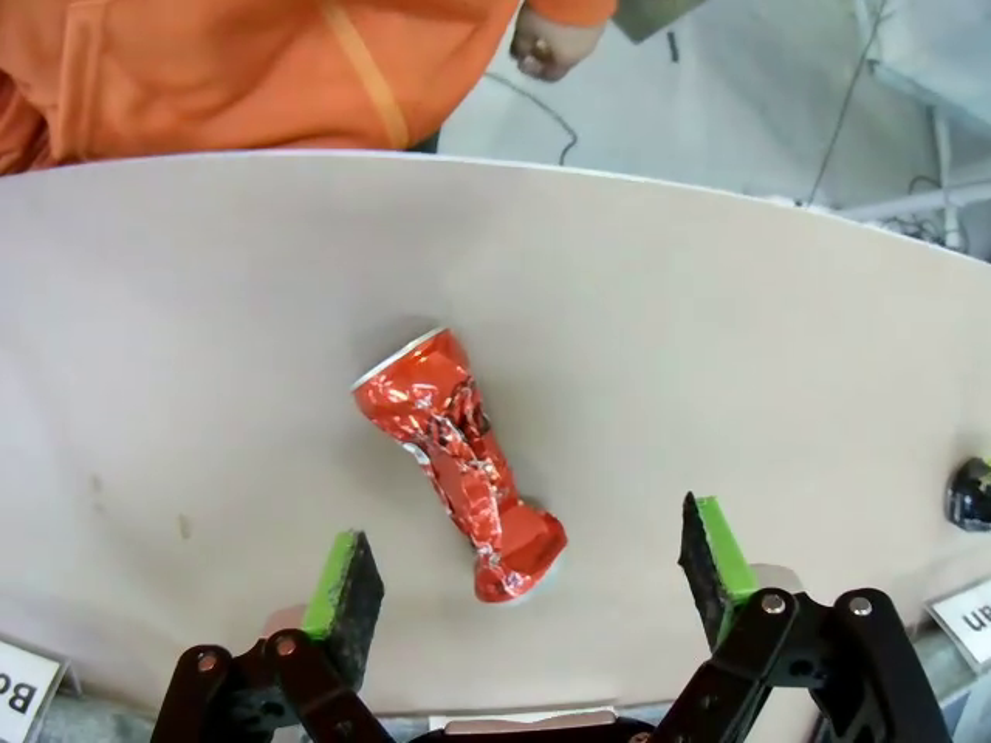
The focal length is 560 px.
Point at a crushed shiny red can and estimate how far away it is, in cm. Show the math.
Position in the image: (421, 395)
Edge pixels: (395, 353), (538, 581)
Size in pixels = sqrt((538 - 395)^2 + (581 - 353)^2) = 269 px
True size ≈ 11.2 cm
Distance from the camera = focal length * true size / size in pixels = 560 * 11.2 / 269 = 23.3 cm
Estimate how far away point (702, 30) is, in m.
1.207
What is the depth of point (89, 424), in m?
0.240
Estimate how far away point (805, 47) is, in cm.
125.2
